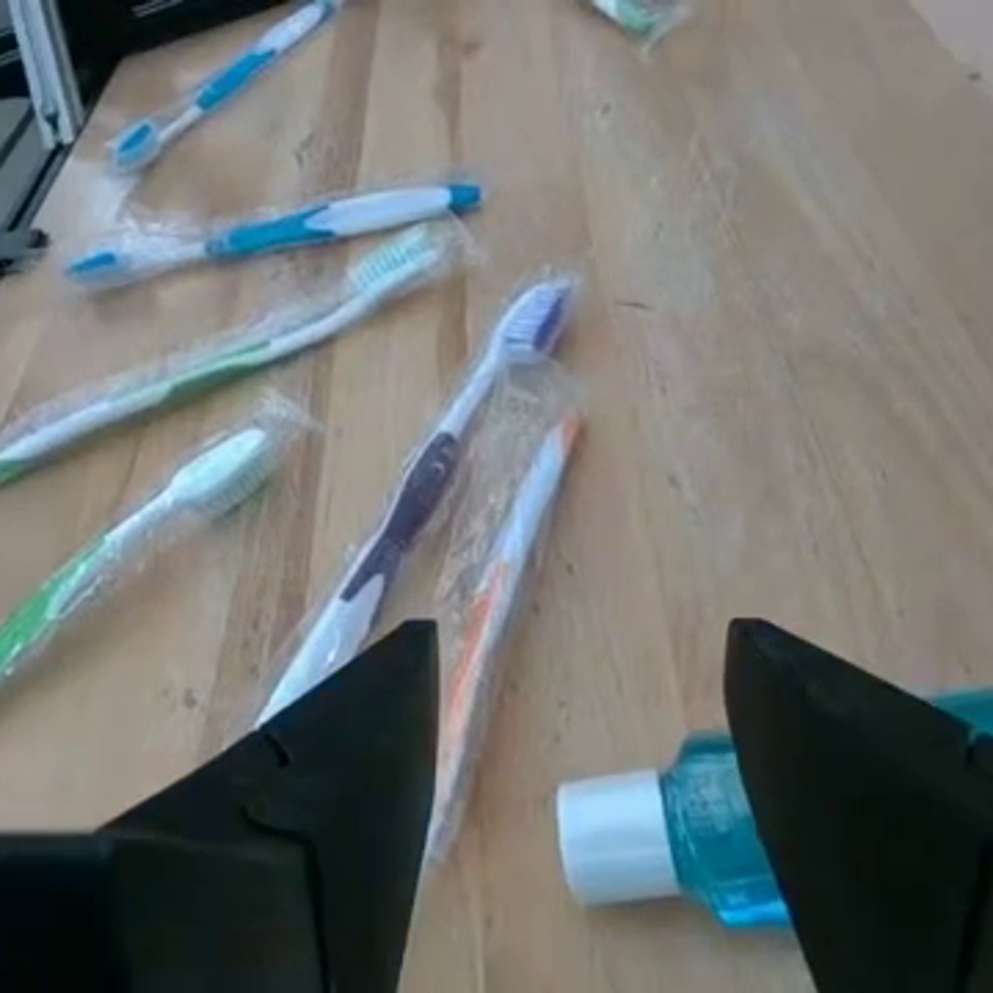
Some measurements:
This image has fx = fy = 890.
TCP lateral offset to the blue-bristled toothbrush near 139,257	left: 16.8 cm
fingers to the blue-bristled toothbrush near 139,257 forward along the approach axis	30.7 cm
